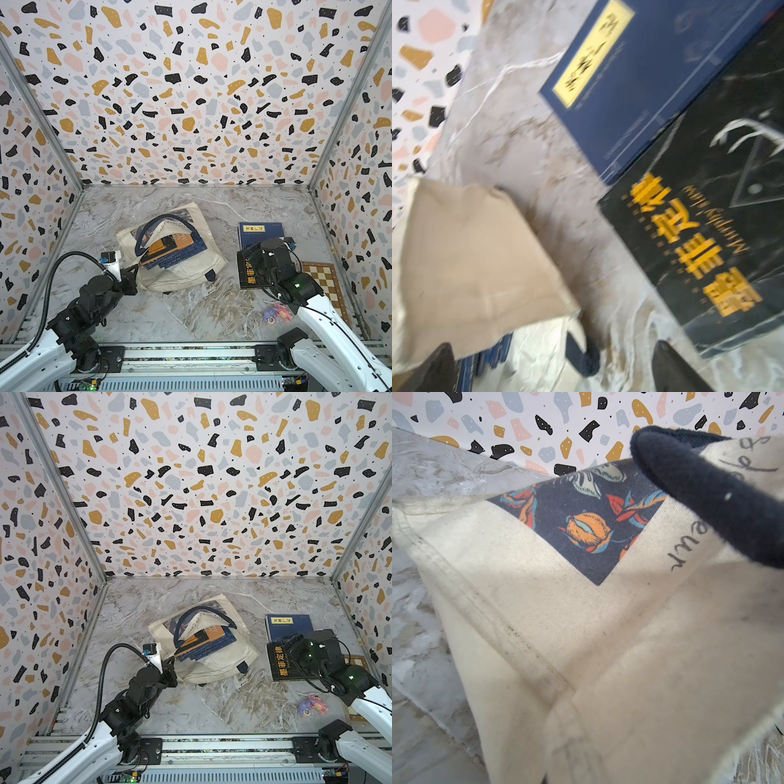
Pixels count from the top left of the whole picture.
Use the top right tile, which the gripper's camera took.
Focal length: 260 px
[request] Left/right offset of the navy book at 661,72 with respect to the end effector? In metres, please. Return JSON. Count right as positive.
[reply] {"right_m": 0.083}
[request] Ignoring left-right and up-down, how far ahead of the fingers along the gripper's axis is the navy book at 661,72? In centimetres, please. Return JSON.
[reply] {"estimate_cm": 16.5}
